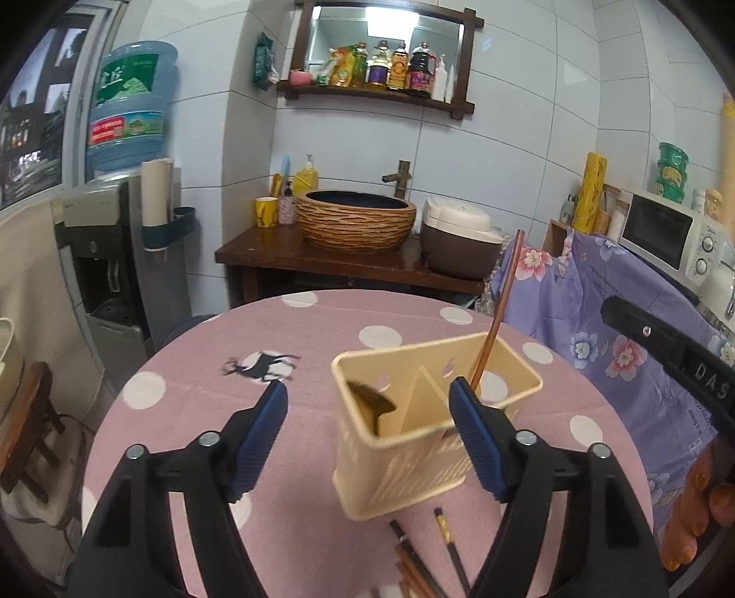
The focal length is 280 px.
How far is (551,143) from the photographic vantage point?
0.92m

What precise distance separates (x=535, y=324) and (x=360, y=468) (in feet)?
2.50

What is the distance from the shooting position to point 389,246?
818 mm

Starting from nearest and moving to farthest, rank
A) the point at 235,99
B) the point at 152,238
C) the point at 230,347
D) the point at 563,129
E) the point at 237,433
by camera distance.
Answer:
the point at 237,433
the point at 230,347
the point at 152,238
the point at 235,99
the point at 563,129

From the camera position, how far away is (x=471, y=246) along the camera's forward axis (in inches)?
26.86

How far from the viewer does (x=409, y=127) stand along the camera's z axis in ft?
3.10

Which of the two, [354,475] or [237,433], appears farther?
[354,475]

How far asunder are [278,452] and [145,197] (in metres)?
0.66

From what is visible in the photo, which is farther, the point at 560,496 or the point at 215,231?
the point at 215,231

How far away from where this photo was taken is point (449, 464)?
192 millimetres

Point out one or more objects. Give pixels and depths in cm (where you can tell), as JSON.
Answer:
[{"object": "long brown stick", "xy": [499, 318]}, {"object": "dark wooden spoon", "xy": [370, 402], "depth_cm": 20.5}, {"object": "cream utensil holder", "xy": [427, 441], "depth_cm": 14.4}, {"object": "pink dotted worktop", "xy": [294, 331], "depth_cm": 45.3}]

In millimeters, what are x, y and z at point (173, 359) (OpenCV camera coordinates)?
(-292, 76, 344)

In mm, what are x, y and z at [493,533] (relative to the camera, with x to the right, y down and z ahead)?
(125, 225, 194)

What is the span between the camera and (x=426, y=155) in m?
1.00

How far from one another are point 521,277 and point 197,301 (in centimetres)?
107.7

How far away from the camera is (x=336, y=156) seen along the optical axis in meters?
1.01

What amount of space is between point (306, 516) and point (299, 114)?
1.23m

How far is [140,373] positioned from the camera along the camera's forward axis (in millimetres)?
301
